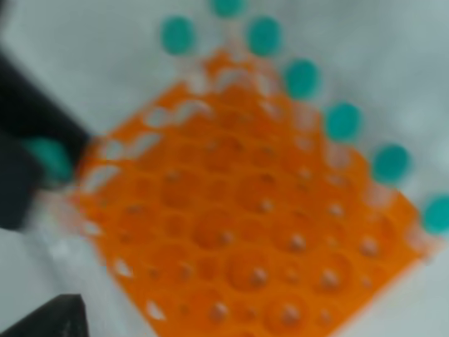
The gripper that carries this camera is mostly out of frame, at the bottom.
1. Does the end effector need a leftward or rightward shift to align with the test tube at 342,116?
Easy: right.
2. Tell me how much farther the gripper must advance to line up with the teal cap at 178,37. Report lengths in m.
Around 0.335 meters forward.
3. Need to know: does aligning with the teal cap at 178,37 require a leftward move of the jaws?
yes
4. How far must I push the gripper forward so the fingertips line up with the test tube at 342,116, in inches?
10.4 inches ahead.
